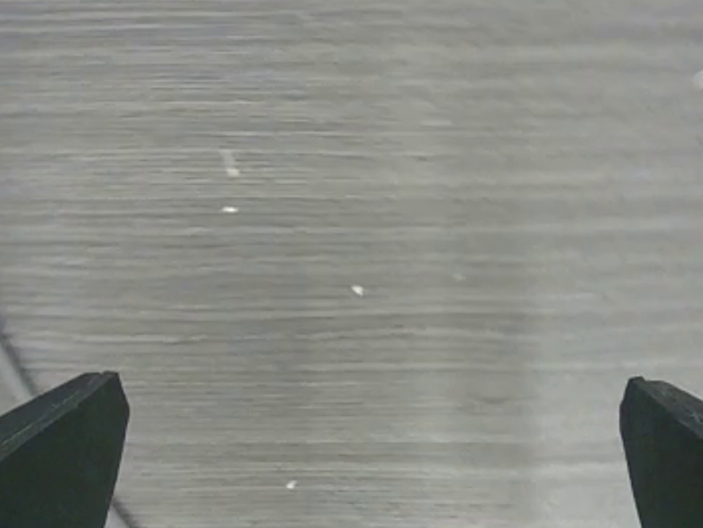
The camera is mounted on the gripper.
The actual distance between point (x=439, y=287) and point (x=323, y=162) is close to 0.063 meters.
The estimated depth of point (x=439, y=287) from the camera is 0.310 meters.
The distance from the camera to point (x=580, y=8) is 0.326 meters.
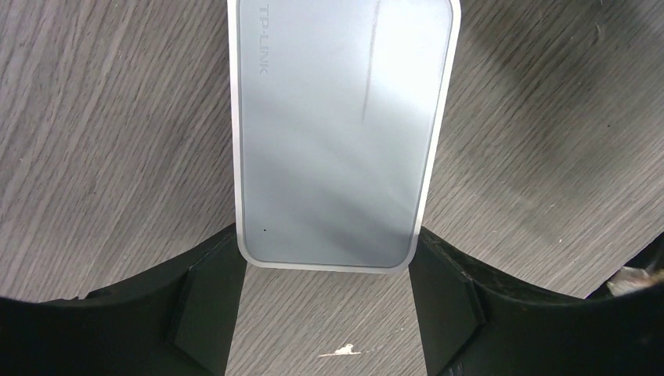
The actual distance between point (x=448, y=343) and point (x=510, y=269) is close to 0.103 meters.
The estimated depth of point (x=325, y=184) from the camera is 0.121 meters.
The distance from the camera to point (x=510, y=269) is 0.179 meters.
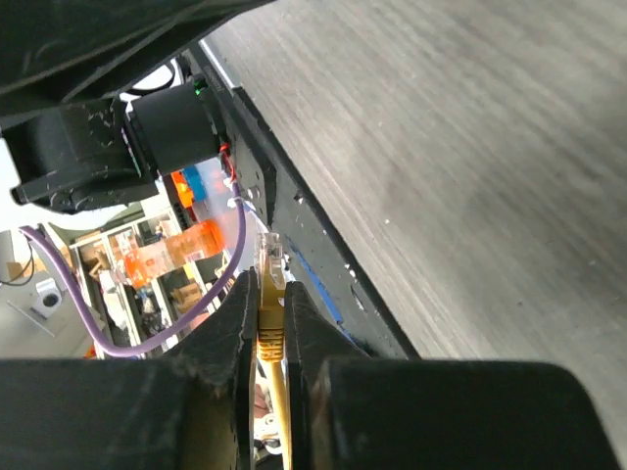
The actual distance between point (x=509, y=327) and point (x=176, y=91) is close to 0.283 meters.
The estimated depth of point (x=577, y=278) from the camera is 0.094 meters.
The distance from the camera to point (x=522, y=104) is 0.089 meters.
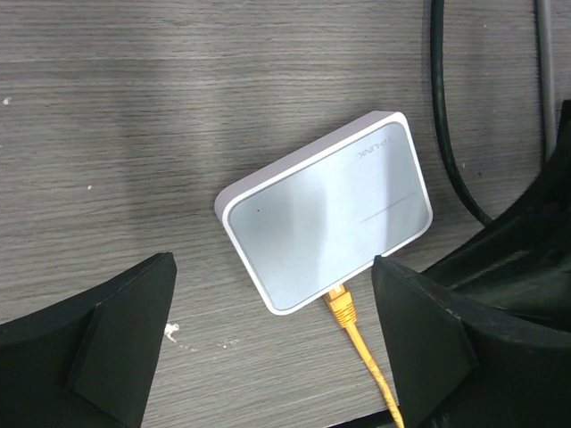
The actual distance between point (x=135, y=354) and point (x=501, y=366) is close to 0.091 meters.
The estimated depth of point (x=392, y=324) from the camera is 0.123 meters.
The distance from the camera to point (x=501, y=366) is 0.064 meters.
